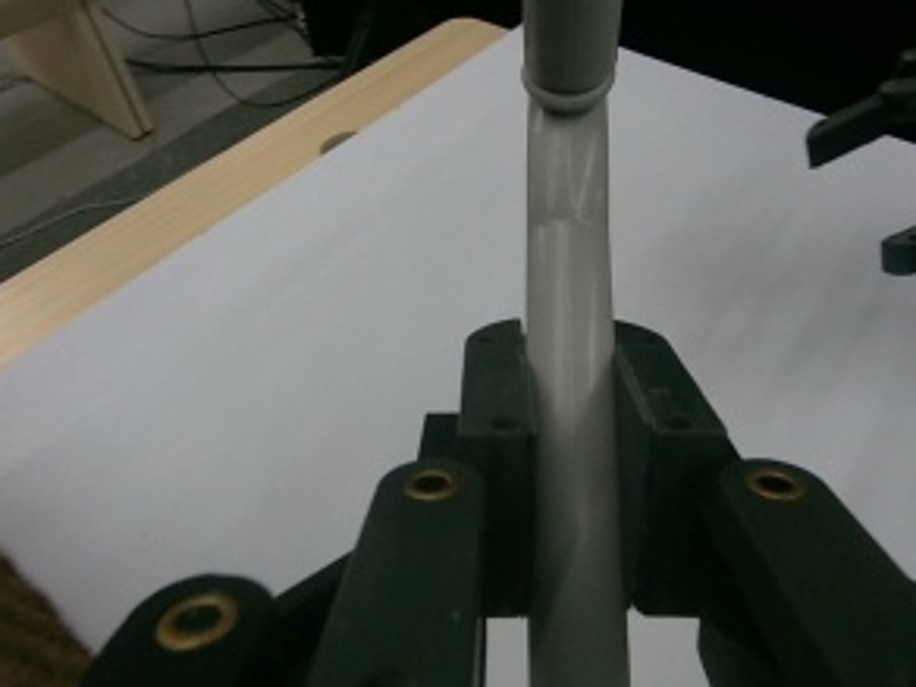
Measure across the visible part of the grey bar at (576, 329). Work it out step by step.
True size ≈ 1.3 cm
Edge pixels: (523, 329), (611, 329)
Apparent size = 611 − 523 = 88 px
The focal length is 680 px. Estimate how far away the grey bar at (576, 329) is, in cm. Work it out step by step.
Depth = focal length × true size ÷ apparent size = 680 × 1.3 ÷ 88 = 10.0 cm
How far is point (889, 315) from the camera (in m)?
0.419
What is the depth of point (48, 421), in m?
0.377
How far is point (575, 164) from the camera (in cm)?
11.3
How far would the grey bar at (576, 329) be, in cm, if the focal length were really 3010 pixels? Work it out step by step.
Depth = focal length × true size ÷ apparent size = 3010 × 1.3 ÷ 88 = 44.5 cm
